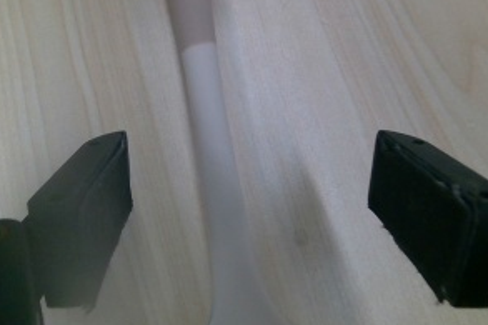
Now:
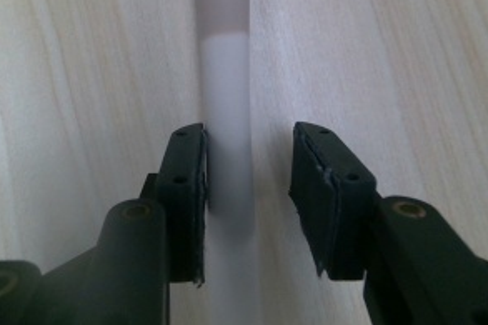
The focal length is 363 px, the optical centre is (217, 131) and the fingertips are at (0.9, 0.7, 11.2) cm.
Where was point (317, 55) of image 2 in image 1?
[296, 99]
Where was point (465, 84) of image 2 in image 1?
[415, 116]
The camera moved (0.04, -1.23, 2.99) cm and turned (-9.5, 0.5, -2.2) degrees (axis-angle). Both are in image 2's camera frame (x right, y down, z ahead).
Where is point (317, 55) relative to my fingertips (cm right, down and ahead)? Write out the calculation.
Match in image 1: (296, 99)
Lens distortion: small
With the camera's turn undone = (296, 99) rotated by (9.5, -0.5, 2.2) degrees = (297, 40)
Parallax in x = 297 - 317 = -20 px
Pixels from centre = 297 - 217 = 80 px
Depth = (focal length · move right - pixels from centre · move ahead) / parallax = (363 · 0.04 - 80 · 2.99) / (-20) = (14.52 - 239.2) / (-20) = -224.68 / (-20) = 11.2 cm
Right of the camera = (x - centre x) · depth / focal length = (317 - 217) · 11.2 / 363 = 3.1 cm
Down from the camera = (y - centre y) · depth / focal length = (55 - 131) · 11.2 / 363 = -2.3 cm
Offset = (right, down, depth) - fingertips = (3.1, -2.3, 11.2) - (0.9, 0.7, 11.2) = (2.2, -3.0, 0.0) cm
If I closed now, would that point be between the fingertips? no
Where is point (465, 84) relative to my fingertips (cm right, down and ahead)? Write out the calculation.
Match in image 1: (415, 116)
Lens distortion: small
With the camera's turn undone = (415, 116) rotated by (9.5, -0.5, 2.2) degrees = (416, 63)
Parallax in x = 416 - 465 = -49 px
Pixels from centre = 416 - 217 = 199 px
Depth = (focal length · move right - pixels from centre · move ahead) / parallax = (363 · 0.04 - 199 · 2.99) / (-49) = (14.52 - 595.01) / (-49) = -580.49 / (-49) = 11.8 cm
Right of the camera = (x - centre x) · depth / focal length = (465 - 217) · 11.8 / 363 = 8.1 cm
Down from the camera = (y - centre y) · depth / focal length = (84 - 131) · 11.8 / 363 = -1.5 cm
Offset = (right, down, depth) - fingertips = (8.1, -1.5, 11.8) - (0.9, 0.7, 11.2) = (7.2, -2.2, 0.6) cm
If I closed now, would that point be between the fingertips? no
